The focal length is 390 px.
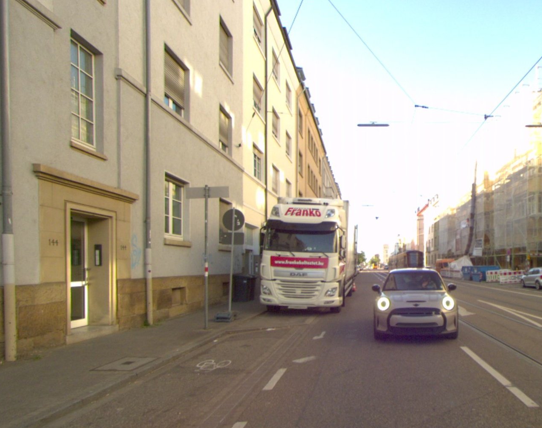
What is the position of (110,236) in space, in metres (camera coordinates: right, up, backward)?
(-3.06, -0.54, -9.19)

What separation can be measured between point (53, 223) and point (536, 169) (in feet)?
102

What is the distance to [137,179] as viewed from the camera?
10.3 meters

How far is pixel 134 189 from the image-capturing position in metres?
10.1

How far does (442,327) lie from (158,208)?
25.1 ft

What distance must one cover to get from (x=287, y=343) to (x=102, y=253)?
4113 mm

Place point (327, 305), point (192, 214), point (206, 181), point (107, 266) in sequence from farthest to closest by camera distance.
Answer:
1. point (206, 181)
2. point (192, 214)
3. point (327, 305)
4. point (107, 266)

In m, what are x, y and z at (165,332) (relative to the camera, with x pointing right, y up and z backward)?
(-2.27, -2.76, -9.62)

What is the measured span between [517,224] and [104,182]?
100ft

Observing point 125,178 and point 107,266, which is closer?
point 107,266

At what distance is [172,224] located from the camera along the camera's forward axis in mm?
12414

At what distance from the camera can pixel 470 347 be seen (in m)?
6.52

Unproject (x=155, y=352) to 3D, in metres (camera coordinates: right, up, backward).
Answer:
(-1.97, -2.54, -7.62)

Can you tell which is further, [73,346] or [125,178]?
[125,178]

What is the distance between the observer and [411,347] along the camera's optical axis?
22.9ft

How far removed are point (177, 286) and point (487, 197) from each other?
120 ft

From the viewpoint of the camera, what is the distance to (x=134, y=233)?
10007 mm

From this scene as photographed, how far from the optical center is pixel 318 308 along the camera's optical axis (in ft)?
37.1

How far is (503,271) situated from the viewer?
96.7ft

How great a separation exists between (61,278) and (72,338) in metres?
1.39

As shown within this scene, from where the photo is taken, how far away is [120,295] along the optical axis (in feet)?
30.5

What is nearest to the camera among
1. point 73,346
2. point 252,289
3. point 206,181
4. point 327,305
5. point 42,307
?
point 42,307
